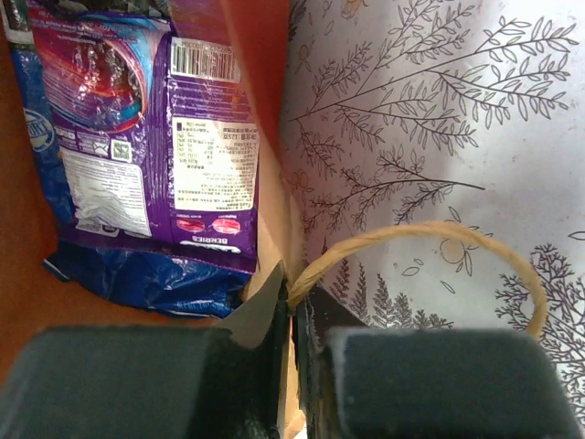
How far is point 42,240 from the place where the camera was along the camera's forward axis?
11.04 inches

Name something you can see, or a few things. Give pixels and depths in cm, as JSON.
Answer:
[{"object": "purple packet", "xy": [183, 137], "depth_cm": 20.6}, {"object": "blue packet", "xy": [137, 279], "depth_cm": 27.9}]

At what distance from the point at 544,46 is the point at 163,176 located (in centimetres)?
19.2

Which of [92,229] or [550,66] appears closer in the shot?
[550,66]

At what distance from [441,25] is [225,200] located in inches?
5.96

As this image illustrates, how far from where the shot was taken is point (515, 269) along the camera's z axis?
11.4 cm

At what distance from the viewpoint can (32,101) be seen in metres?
0.22

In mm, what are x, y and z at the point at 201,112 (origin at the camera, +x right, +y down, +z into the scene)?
(-50, -60, 198)

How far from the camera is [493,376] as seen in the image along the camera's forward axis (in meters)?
0.03

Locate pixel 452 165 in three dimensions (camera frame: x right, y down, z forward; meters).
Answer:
(0.060, -0.020, 0.133)

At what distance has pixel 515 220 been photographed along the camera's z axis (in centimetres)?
11.4

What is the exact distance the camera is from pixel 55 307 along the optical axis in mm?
272

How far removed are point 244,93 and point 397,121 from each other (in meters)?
0.09

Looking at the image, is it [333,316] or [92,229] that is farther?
[92,229]

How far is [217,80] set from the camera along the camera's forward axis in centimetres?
19.2

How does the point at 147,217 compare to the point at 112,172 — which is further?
the point at 147,217

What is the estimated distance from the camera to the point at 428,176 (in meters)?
0.14
